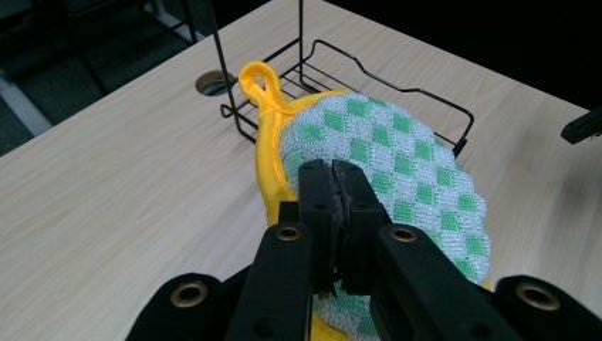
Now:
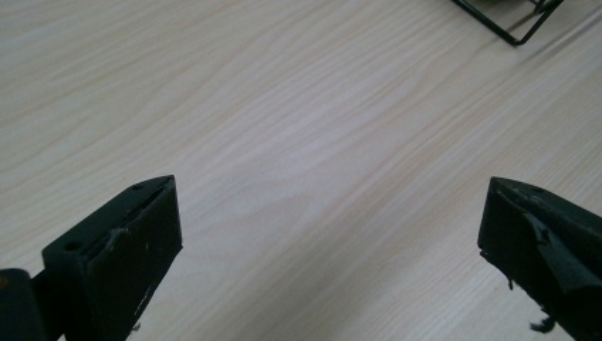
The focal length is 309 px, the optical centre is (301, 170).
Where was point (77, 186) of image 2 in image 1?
out of view
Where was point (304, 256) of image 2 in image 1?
out of view
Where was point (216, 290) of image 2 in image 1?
out of view
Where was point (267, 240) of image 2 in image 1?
out of view
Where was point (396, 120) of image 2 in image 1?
out of view
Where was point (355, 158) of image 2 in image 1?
out of view
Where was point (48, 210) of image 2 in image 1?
out of view
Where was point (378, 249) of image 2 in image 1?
out of view
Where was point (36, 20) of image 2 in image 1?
out of view
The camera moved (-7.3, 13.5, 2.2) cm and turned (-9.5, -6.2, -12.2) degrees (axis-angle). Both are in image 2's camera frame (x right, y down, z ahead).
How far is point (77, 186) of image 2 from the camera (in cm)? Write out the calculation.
In image 1: out of view, so can't triangulate
Depth by eye ~ 19.4 cm
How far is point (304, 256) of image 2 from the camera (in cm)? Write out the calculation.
In image 1: out of view, so can't triangulate
Depth by eye ~ 17.8 cm
